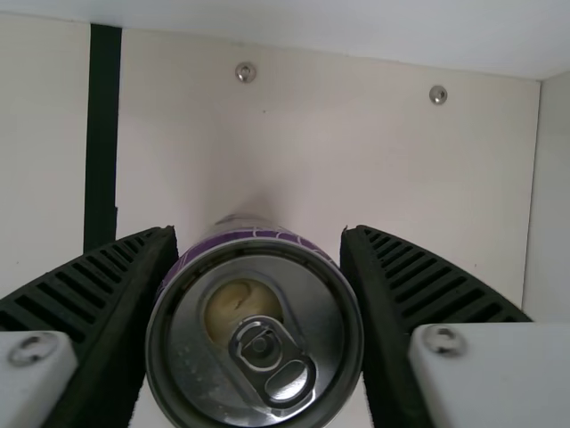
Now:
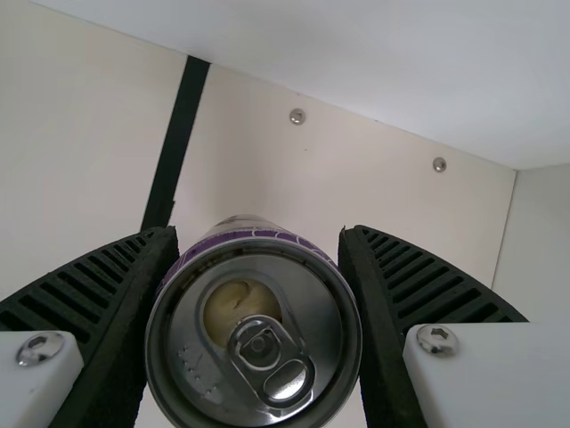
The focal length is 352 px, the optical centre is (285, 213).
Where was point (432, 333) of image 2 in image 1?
on the gripper
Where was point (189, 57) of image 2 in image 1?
[92, 26]
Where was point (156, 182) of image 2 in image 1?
[89, 187]
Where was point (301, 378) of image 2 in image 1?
moved
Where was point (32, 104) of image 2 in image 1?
out of view
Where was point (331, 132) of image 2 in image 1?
[291, 82]
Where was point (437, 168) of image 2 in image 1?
[436, 100]
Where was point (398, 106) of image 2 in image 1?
[366, 28]
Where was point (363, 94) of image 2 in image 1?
[317, 22]
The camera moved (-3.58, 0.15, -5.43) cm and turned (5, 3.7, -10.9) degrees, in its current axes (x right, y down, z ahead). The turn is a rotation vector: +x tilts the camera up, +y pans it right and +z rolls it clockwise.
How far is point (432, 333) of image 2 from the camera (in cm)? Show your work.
Match in image 1: it moves with the camera, so can't triangulate
Depth by eye ≈ 6.6 cm
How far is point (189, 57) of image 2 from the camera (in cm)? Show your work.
Match in image 1: (92, 26)
Lens distortion: small
Without the rotation = (92, 26) rotated by (-5, -3.7, 10.9) degrees = (107, 24)
Disparity in x = 107 - 189 = -82 px
Pixels from centre = 107 - 285 = -178 px
Depth = (focal length * move right - pixels from centre * move ahead) / disparity = (352 * (-3.58) - (-178) * (-5.43)) / (-82) = (-1260.16 - 966.54) / (-82) = -2226.7 / (-82) = 27.2 cm
